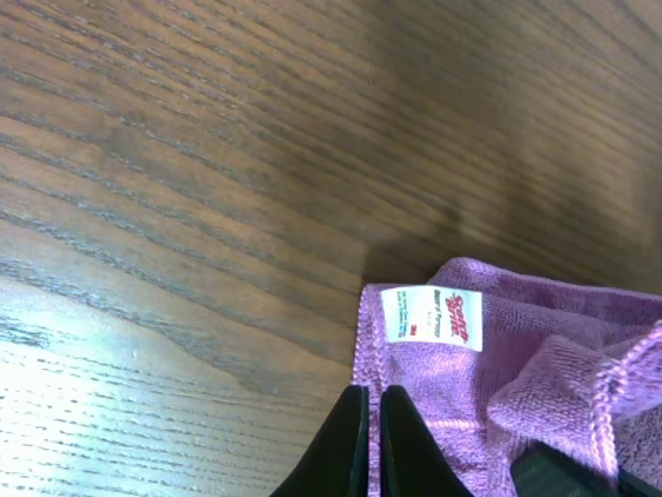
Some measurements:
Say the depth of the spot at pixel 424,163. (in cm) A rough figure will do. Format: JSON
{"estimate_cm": 18}
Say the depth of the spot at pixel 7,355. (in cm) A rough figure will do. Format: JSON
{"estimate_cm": 15}
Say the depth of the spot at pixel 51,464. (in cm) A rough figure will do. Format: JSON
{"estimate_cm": 16}
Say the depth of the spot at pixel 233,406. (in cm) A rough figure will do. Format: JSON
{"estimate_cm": 17}
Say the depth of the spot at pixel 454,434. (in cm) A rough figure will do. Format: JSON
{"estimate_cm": 17}
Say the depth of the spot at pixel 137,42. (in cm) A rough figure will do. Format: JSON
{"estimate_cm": 15}
